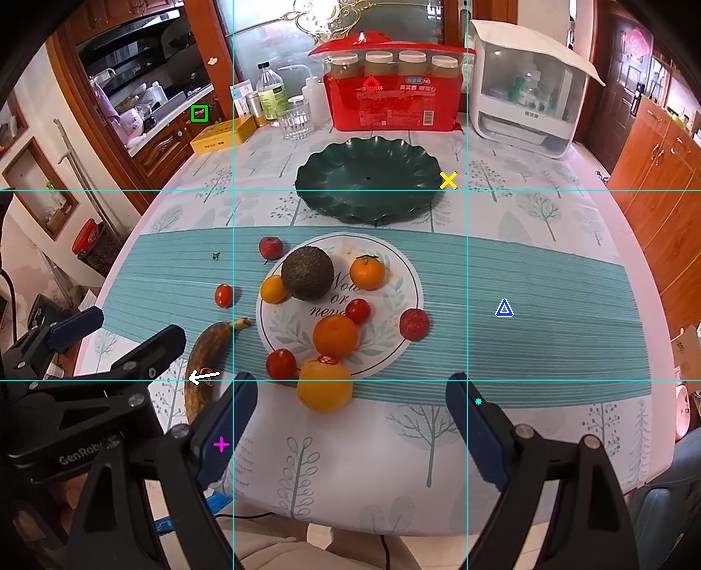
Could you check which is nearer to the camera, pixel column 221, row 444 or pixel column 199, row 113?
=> Pixel column 221, row 444
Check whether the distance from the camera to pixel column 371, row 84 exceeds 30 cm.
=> Yes
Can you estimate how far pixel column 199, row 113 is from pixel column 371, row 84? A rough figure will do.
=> 166 cm
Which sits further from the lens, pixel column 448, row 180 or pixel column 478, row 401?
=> Pixel column 448, row 180
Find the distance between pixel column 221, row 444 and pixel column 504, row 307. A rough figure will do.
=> 32 cm
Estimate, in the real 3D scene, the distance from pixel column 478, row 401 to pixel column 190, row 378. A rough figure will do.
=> 29 cm
